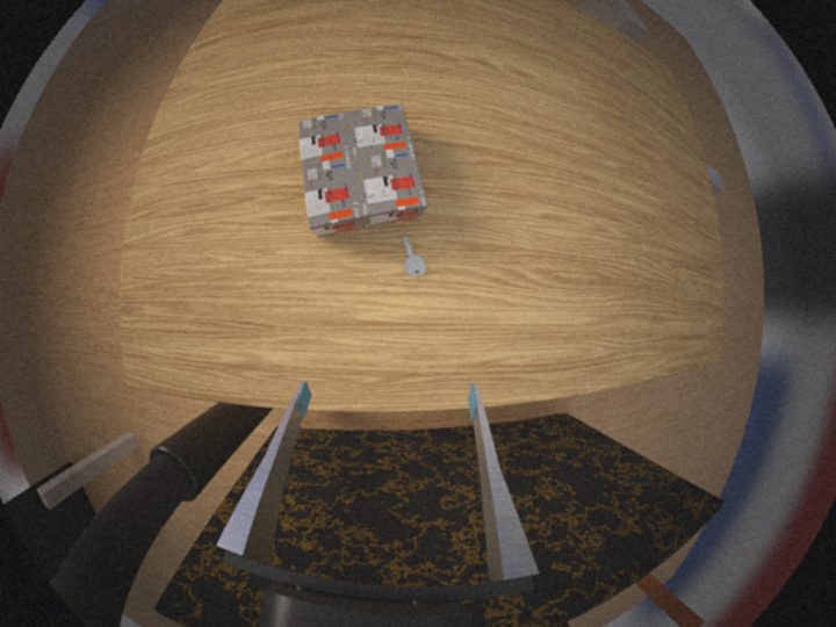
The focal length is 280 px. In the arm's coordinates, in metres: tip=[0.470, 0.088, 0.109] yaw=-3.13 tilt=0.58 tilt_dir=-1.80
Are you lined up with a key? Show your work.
Key: pixel (412, 261)
Going straight down, the gripper lands at: (381, 346)
Error right in the image ~ 0.032 m
Error up in the image ~ 0.086 m
Image right, in the arm's axes = (cos(yaw), sin(yaw)) = (cos(-3.13), sin(-3.13)) = (-1.000, -0.012)
Image up, in the arm's axes = (-sin(yaw), cos(yaw)) = (0.012, -1.000)
Move = error right * image right + error up * image up = 0.032 * (-1.000, -0.012) + 0.086 * (0.012, -1.000) = (-0.031, -0.086) m
Goal = tip + move = (0.470, 0.088) + (-0.031, -0.086) = (0.439, 0.002) m
Distance to move = sqrt((-0.031)**2 + (-0.086)**2) = 0.091 m
Lined up (within 0.02 m)? 0.091 >= 0.02, so no
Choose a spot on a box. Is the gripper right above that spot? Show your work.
Box: pixel (360, 170)
Going straight down, the gripper lands at: (381, 346)
Error right in the image ~ -0.022 m
Error up in the image ~ 0.167 m
Image right, in the arm's axes = (cos(yaw), sin(yaw)) = (cos(-3.13), sin(-3.13)) = (-1.000, -0.012)
Image up, in the arm's axes = (-sin(yaw), cos(yaw)) = (0.012, -1.000)
Move = error right * image right + error up * image up = -0.022 * (-1.000, -0.012) + 0.167 * (0.012, -1.000) = (0.024, -0.167) m
Goal = tip + move = (0.470, 0.088) + (0.024, -0.167) = (0.494, -0.079) m
Distance to move = sqrt(0.024**2 + (-0.167)**2) = 0.169 m
Lined up (within 0.02 m)? 0.169 >= 0.02, so no
